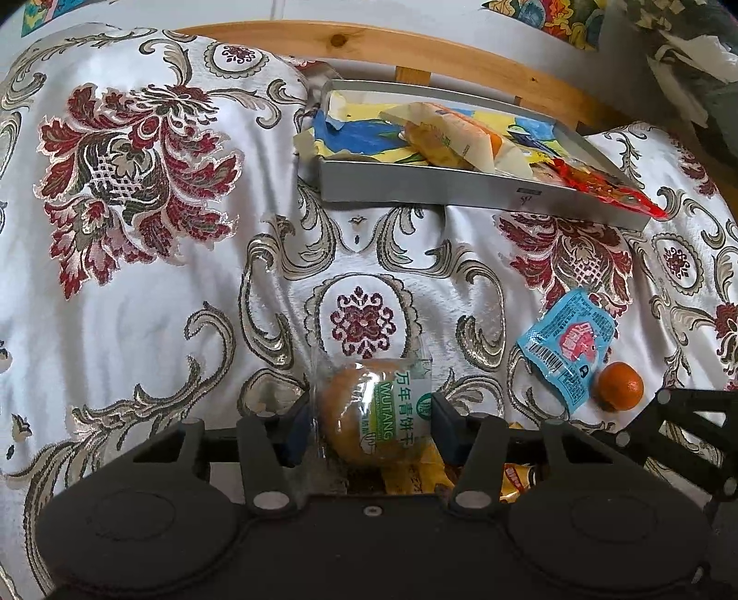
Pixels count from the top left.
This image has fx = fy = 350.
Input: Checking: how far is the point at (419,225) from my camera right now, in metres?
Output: 0.262 m
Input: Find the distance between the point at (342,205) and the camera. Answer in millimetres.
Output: 263 mm
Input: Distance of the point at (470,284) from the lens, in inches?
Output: 7.9 in
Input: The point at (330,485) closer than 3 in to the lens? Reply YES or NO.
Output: NO
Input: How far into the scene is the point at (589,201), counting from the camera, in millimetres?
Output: 256 mm
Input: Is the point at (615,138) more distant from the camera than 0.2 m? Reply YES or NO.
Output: YES
